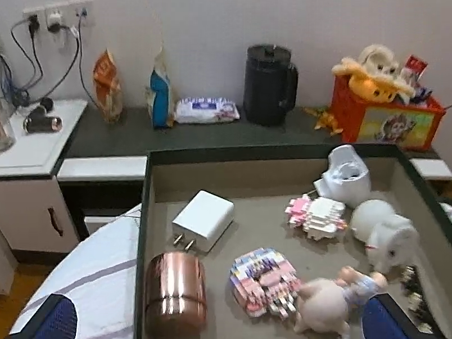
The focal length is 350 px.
Hey, quick one: is the white charger or the black kettle the smaller object in real life?
a: the white charger b: the black kettle
Answer:
a
If the orange toy box near 410,127 were pushed to the white charger, would it move closer to the viewer or farther from the viewer?
a: farther b: closer
Answer:
b
hey, quick one: if someone slid the white charger over to the black kettle, would it be getting closer to the camera or farther from it?
a: farther b: closer
Answer:
a
To head to the orange toy box near 410,127, should the white charger move down or up in the image?
a: up b: down
Answer:
a
